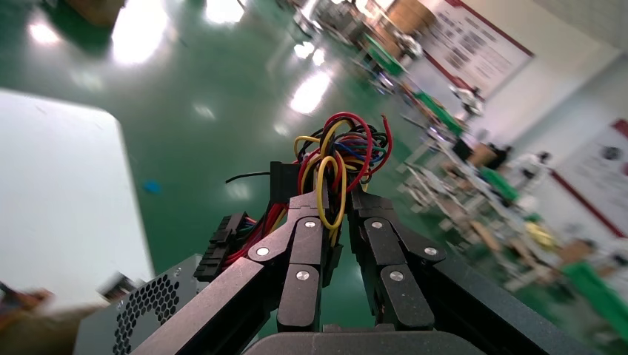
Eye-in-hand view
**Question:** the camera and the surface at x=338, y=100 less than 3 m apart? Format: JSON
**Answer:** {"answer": false}

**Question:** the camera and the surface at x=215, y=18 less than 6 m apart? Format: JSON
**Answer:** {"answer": true}

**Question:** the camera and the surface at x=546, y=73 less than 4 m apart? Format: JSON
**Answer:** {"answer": false}

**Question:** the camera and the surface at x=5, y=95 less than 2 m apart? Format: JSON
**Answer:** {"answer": true}

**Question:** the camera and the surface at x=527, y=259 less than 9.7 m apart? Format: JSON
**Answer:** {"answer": true}

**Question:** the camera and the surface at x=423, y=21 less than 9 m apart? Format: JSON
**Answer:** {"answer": true}

